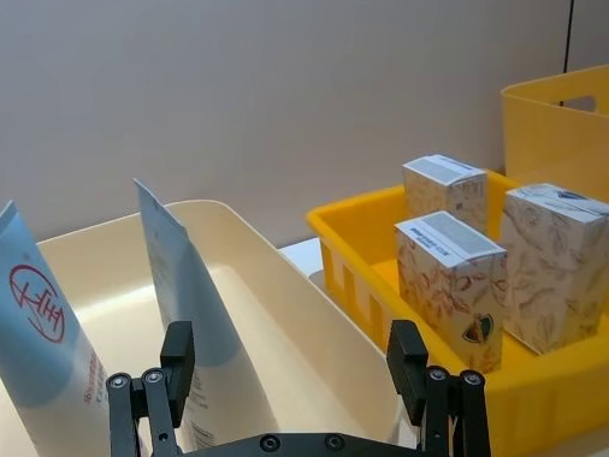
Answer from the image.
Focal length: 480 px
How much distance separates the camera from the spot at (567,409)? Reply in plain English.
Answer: The spot at (567,409) sits 24.7 cm from the camera.
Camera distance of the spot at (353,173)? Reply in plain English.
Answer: The estimated depth of the spot at (353,173) from the camera is 52.5 cm.
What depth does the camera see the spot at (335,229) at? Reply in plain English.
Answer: The depth of the spot at (335,229) is 42.1 cm.
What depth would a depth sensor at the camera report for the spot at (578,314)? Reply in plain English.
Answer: From the viewpoint of this photo, the spot at (578,314) is 29.6 cm away.
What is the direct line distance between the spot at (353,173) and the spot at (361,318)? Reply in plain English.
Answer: From the spot at (353,173) to the spot at (361,318) it is 21.3 cm.
